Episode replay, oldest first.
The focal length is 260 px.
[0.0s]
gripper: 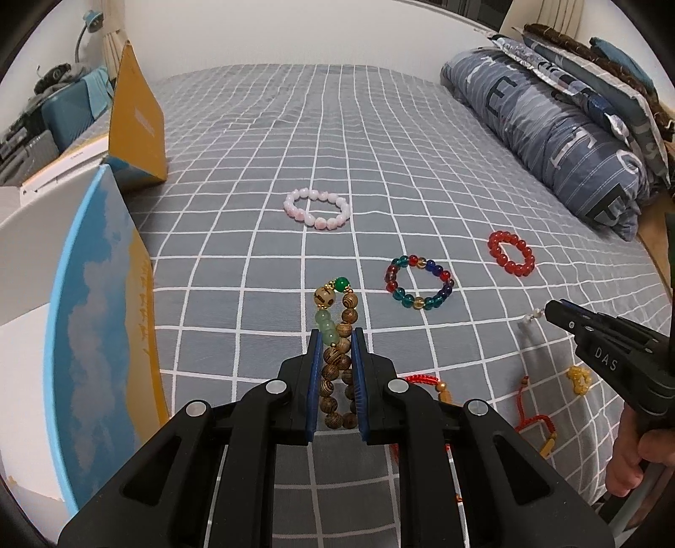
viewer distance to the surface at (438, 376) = 0.176 m
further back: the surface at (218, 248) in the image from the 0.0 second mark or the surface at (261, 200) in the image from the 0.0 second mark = the surface at (261, 200) in the image from the 0.0 second mark
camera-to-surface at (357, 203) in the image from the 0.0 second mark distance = 0.298 m
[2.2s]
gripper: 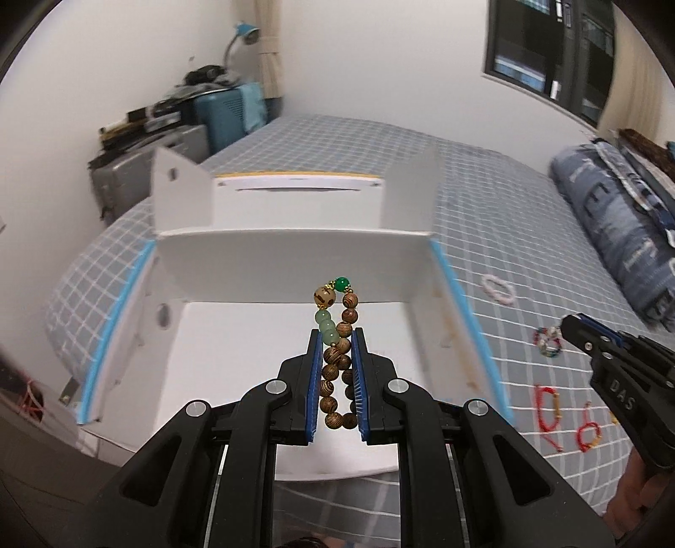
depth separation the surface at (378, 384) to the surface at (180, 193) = 0.231 m
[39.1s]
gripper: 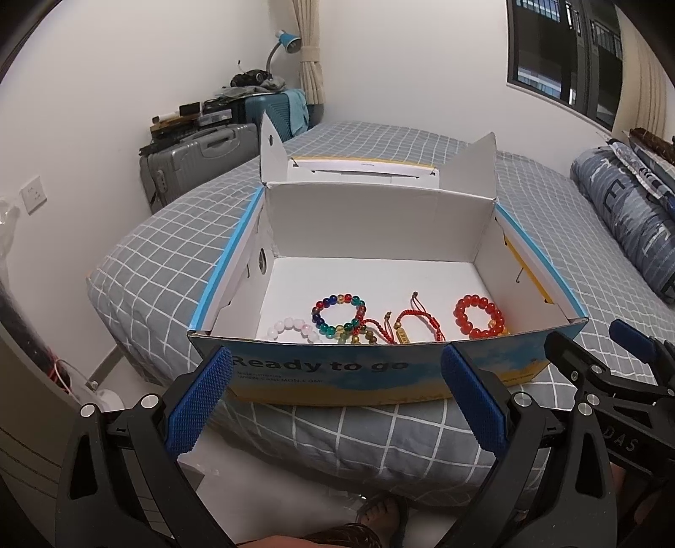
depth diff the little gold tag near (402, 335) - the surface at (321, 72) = -0.766 m
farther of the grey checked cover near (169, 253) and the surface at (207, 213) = the surface at (207, 213)
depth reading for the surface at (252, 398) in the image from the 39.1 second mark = 0.217 m
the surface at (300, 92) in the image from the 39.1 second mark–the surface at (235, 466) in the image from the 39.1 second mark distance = 1.560 m
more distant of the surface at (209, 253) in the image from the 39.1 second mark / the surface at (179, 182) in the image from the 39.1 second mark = the surface at (179, 182) in the image from the 39.1 second mark
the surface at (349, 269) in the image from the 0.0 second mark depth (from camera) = 0.229 m
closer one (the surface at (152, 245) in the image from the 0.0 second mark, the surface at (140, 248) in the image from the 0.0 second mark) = the surface at (140, 248) in the image from the 0.0 second mark
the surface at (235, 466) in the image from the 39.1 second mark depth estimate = 0.567 m
